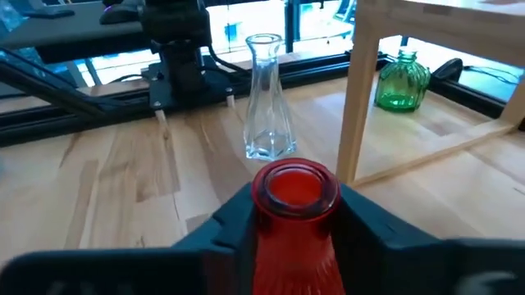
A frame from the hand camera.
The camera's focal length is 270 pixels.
**With the gripper fingers opening to 10 centimeters, is the green vase located at (404, 81) narrow enough to fit between them?**
yes

**Judging by the photo, is the red vase located at (296, 193) more to the left or more to the right than the green vase located at (404, 81)?**
left

**The red vase located at (296, 193) doesn't move. Which direction in the frame, up or down, does the green vase located at (404, 81) have to travel to reach it?**
down

**In camera depth, does carrying the green vase located at (404, 81) to the red vase located at (296, 193) take it farther from the lens or closer to the lens?**
closer

